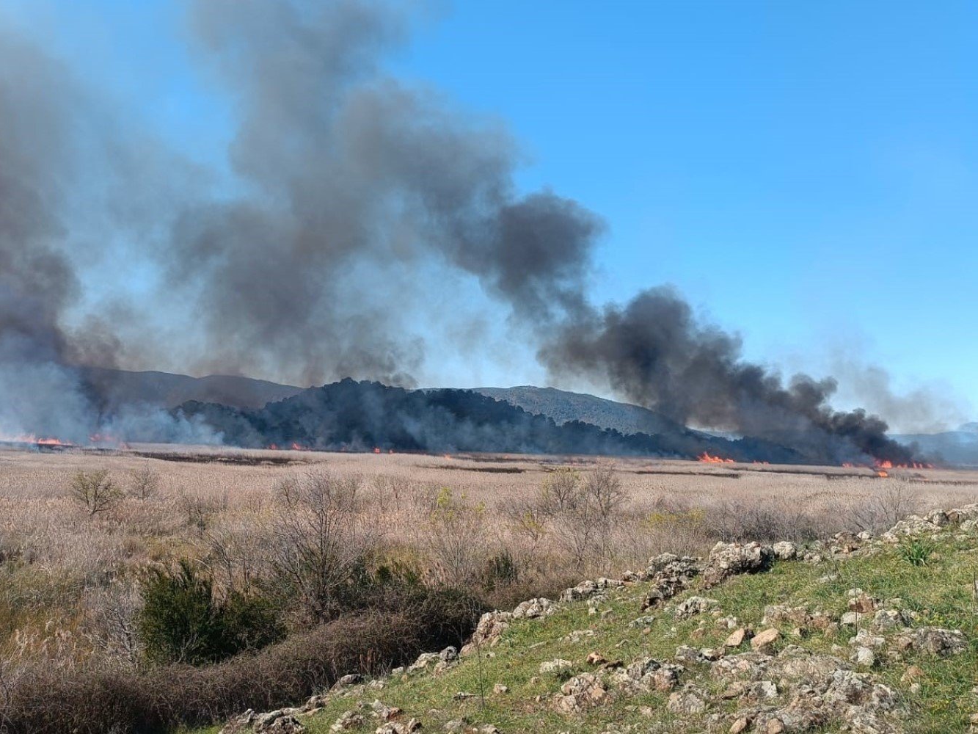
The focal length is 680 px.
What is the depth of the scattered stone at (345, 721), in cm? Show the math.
Edge pixels: (329, 727), (365, 719)
Real size ≈ 35.1 cm
Size in the image = √((365 - 329)² + (727 - 719)²) = 37 px
Distance = focal length × real size / size in the image = 680 × 35.1 / 37 = 645.1 cm
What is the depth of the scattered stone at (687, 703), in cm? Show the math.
Edge pixels: (667, 702), (707, 703)
Real size ≈ 29.1 cm
Size in the image = √((707 - 667)² + (703 - 702)²) = 40 px
Distance = focal length × real size / size in the image = 680 × 29.1 / 40 = 494.7 cm
